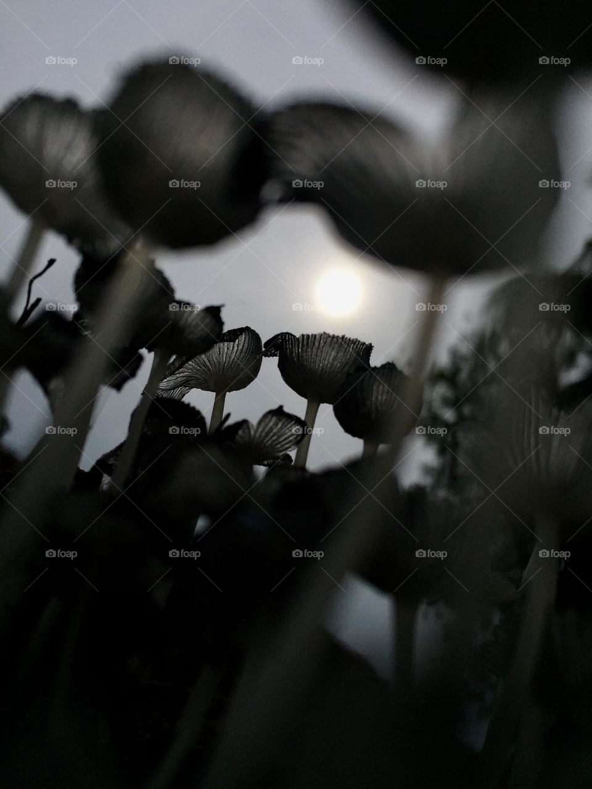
Operator: Tell me how far into the scene the spot at [21, 581] sits, measured from the camera. (in millimeters)
Robot: 133 mm or so.
Operator: What's the straight distance from the spot at [185, 351] over to the mushroom stem seen at [140, 419]? (in millimeters)
Robot: Estimated: 13 mm.
Operator: i need the depth for the mushroom stem seen at [140, 419]
(in millimeters)
Robot: It's roughly 137 mm from the lens.
Operator: How far is the spot at [288, 542] from where the picture was taken? (in millimeters)
Robot: Roughly 134 mm.
Operator: Find the distance between the spot at [70, 188] and the camera. (in millimeters)
Robot: Somewhere near 143 mm.
Operator: Compute the depth of the spot at [185, 351] in camera coordinates. (in millimeters)
Robot: About 139 mm.
